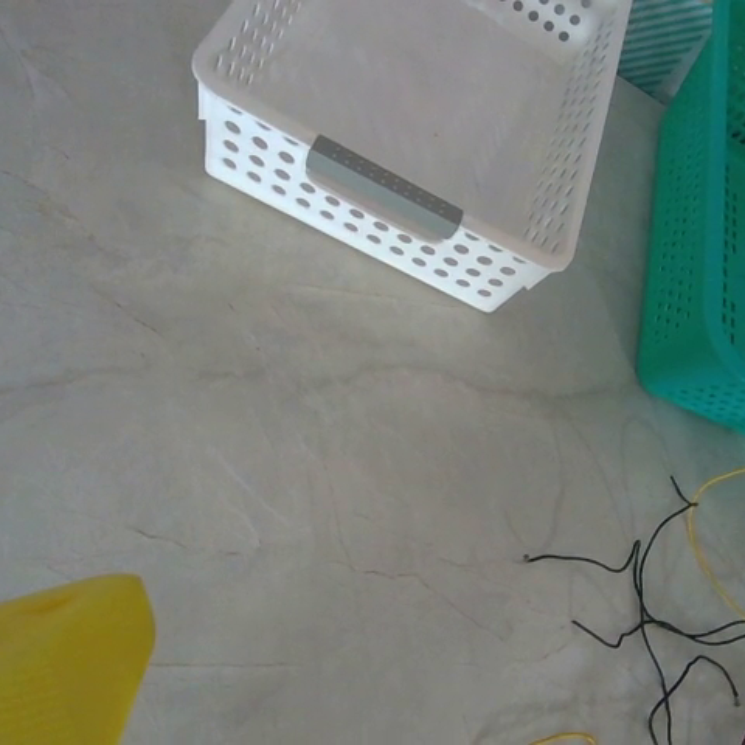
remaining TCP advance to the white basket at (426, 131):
15.2 inches
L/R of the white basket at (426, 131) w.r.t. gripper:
Left
